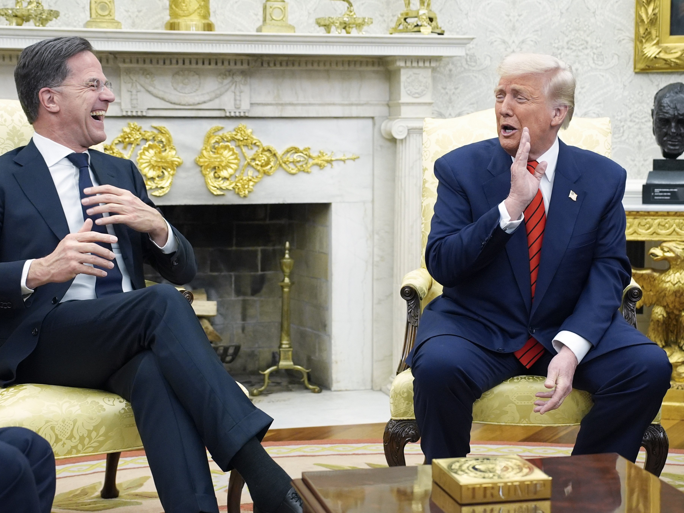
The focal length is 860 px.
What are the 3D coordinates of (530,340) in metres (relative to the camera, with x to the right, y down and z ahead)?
(0.46, 0.21, 2.12)

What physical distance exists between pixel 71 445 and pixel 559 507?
3.42 feet

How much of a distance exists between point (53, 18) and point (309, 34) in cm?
98

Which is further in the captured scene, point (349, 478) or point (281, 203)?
point (281, 203)

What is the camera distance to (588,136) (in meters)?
2.61

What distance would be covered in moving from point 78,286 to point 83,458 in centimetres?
98

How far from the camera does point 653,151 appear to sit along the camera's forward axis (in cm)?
389

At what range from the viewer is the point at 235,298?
401cm

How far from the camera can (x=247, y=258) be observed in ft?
13.1

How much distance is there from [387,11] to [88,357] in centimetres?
232

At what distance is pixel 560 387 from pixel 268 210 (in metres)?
2.32

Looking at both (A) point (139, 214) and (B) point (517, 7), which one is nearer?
(A) point (139, 214)

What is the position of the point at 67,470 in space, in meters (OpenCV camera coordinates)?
(-0.86, 0.67, 2.69)

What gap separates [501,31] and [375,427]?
5.90ft

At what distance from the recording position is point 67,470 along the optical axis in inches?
106

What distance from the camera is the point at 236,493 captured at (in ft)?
6.59

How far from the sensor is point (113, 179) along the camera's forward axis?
2.22 metres

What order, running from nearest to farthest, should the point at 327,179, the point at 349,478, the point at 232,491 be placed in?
the point at 349,478, the point at 232,491, the point at 327,179

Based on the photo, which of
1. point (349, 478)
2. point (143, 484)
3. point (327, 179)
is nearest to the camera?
point (349, 478)

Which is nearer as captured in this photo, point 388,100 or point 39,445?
point 39,445

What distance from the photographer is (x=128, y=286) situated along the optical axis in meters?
2.17

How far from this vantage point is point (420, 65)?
11.6 feet

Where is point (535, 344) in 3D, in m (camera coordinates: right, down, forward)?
(0.47, 0.22, 2.12)
